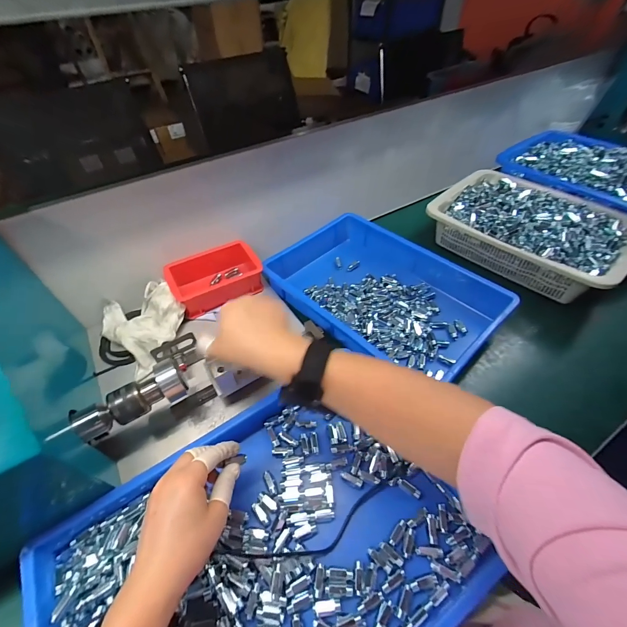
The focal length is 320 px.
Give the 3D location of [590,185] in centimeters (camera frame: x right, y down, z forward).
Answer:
(55.2, -25.5, 63.6)

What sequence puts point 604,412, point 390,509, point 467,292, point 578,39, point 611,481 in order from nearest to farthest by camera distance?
1. point 611,481
2. point 390,509
3. point 604,412
4. point 467,292
5. point 578,39

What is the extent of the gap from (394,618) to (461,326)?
1.264ft

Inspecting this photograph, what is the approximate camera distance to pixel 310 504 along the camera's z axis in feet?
1.208

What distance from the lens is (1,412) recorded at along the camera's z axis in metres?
0.266

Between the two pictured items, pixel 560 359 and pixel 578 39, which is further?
pixel 578 39

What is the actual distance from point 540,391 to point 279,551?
427 millimetres

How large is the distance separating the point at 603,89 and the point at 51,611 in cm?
145.0

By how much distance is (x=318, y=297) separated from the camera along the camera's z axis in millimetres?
586

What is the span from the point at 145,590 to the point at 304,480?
18.4cm

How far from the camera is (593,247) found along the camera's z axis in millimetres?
528

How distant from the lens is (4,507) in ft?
1.187

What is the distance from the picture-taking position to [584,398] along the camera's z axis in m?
0.455

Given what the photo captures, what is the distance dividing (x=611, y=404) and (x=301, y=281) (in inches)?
19.69

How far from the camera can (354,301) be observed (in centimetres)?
56.7

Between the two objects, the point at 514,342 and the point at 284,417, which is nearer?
the point at 284,417

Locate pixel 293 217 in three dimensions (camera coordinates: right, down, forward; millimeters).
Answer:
(-41, -198, 662)

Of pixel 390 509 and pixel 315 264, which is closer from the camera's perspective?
pixel 390 509

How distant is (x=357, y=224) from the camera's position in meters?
0.662

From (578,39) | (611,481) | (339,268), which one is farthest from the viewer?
(578,39)

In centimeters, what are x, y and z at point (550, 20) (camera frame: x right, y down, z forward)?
(89.9, -111.1, 120.9)

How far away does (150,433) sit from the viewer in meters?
0.417

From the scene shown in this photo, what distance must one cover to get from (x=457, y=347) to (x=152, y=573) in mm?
461
